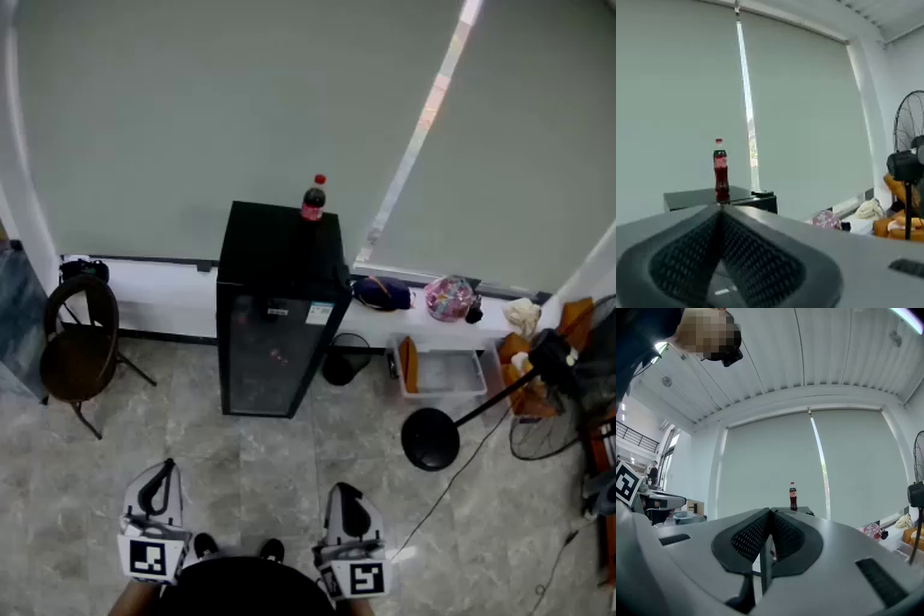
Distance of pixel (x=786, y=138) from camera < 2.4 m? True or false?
true

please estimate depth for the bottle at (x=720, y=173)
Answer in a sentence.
I'd say 0.76 m.

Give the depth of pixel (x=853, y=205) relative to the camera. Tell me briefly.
Close to 2.27 m.

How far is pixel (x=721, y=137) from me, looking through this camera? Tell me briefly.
1.23 m or so.

